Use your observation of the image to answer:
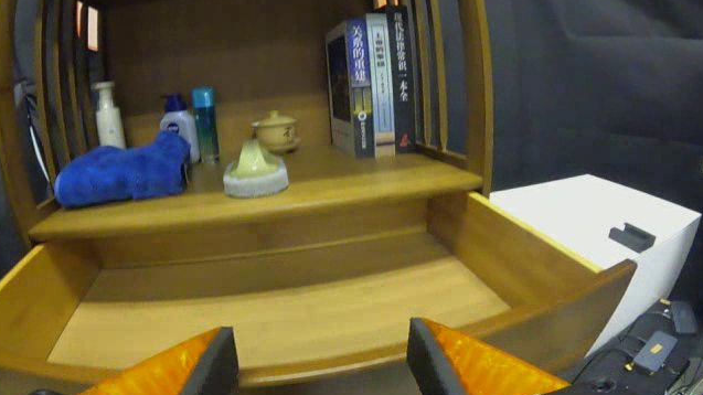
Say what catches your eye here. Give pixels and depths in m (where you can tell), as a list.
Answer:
- wooden drawer [553,294]
- folded blue cloth [123,172]: 0.365 m
- countertop [365,189]: 0.401 m
- white box [597,222]: 0.572 m
- white pump bottle [179,126]
- small lidded cup [275,130]: 0.596 m

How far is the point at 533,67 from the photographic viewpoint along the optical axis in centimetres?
108.1

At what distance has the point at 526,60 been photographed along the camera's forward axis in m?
1.087

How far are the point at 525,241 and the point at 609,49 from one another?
1.038m

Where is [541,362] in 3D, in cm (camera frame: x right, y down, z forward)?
(14.6, 14.3, 21.9)

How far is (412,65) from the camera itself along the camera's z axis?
0.527 metres

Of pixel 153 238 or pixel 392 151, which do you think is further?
pixel 392 151

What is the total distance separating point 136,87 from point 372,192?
1.724 ft

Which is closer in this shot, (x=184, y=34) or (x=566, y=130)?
(x=184, y=34)

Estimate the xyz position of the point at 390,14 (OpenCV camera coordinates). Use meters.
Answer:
(0.065, -0.322, 0.491)

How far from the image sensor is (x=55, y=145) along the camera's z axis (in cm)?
36.3

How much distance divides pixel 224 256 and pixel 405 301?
260 millimetres

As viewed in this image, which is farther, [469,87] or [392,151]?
[392,151]

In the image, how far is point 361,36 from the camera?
49.3 centimetres

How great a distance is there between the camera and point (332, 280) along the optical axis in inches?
16.66

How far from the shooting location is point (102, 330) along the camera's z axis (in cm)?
30.4

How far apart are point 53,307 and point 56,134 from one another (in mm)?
269

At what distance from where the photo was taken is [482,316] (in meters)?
0.337
